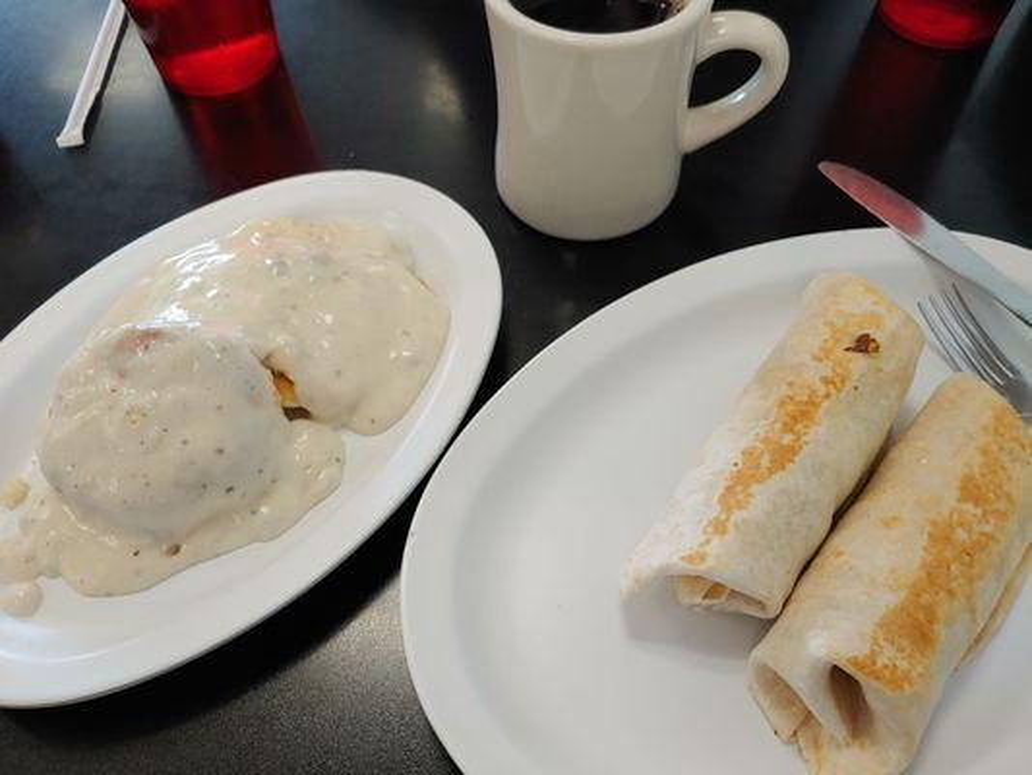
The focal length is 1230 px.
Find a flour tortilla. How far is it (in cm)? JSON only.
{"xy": [787, 452], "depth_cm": 40.0}
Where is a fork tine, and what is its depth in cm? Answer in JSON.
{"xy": [984, 336], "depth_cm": 45.6}
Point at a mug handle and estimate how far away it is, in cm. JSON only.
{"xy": [746, 92], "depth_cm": 48.7}
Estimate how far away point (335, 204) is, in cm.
51.8
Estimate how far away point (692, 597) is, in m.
0.388
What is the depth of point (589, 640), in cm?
40.2
